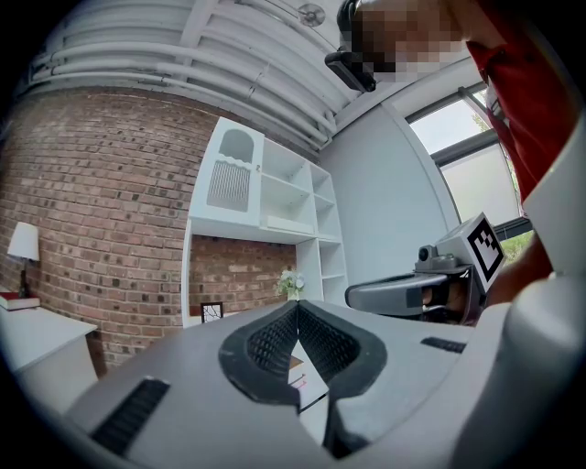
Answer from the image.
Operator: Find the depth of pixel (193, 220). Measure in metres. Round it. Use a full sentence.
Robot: The distance between the lens and pixel (193, 220) is 0.48 metres.
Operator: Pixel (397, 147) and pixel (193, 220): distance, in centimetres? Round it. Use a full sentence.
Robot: The Euclidean distance from pixel (397, 147) to pixel (193, 220) measures 166 centimetres.
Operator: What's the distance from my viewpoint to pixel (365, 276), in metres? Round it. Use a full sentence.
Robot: The range from the camera to pixel (365, 276) is 1.17 metres.
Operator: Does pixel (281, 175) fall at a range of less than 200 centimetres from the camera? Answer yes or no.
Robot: Yes.
